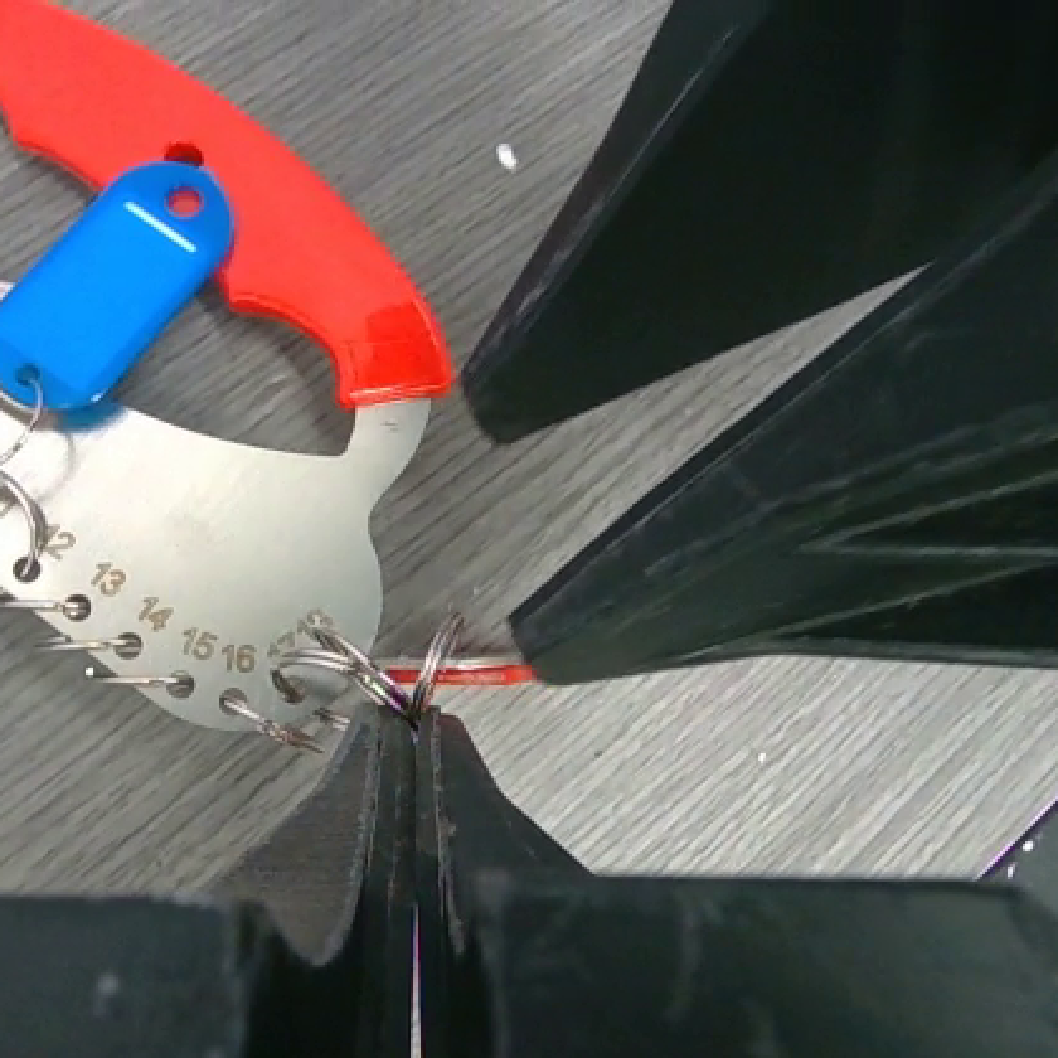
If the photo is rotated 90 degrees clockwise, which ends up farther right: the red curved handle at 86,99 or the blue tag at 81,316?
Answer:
The red curved handle
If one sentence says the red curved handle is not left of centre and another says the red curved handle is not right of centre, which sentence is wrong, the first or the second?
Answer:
The first
